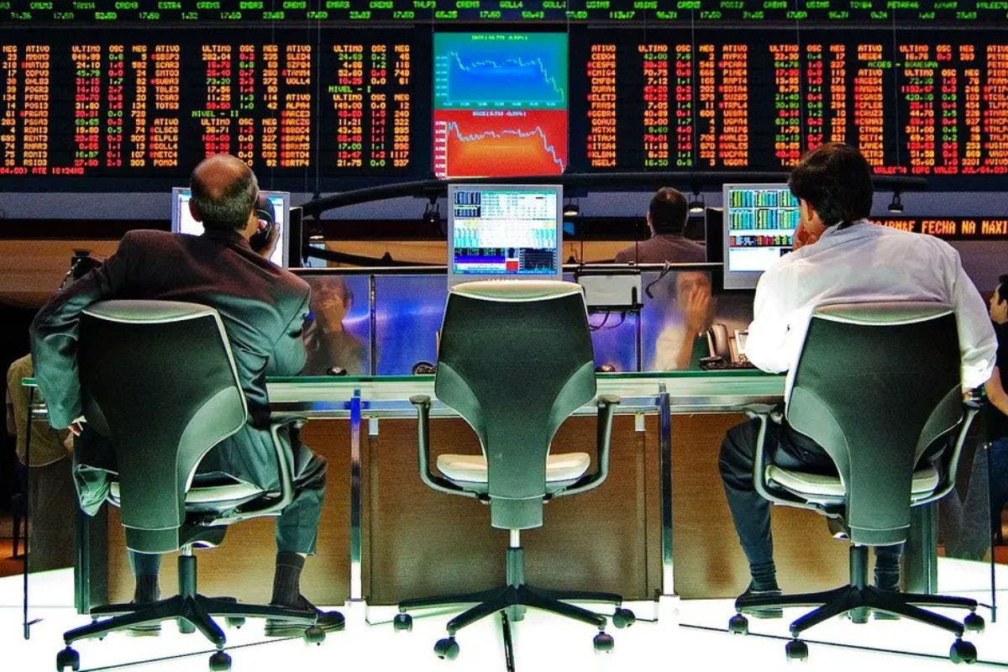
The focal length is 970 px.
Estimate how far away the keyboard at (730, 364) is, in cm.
377.1
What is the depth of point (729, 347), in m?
3.879
